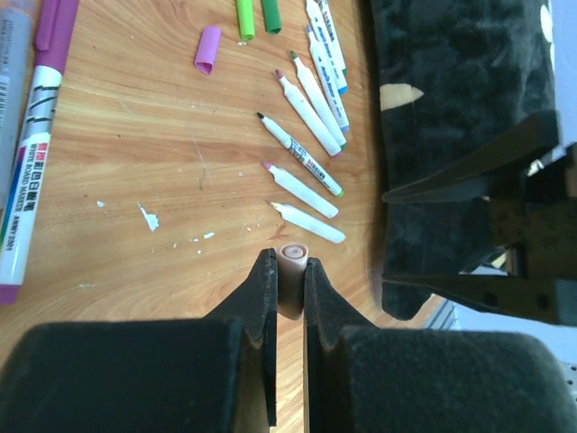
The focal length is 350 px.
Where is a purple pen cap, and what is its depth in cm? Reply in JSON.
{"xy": [207, 51], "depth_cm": 22.7}
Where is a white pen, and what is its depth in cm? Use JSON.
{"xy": [293, 95], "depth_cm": 30.6}
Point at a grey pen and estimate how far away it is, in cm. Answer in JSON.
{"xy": [14, 67], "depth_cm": 14.0}
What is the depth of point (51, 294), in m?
0.15
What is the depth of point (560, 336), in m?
0.67
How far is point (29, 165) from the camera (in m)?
0.14
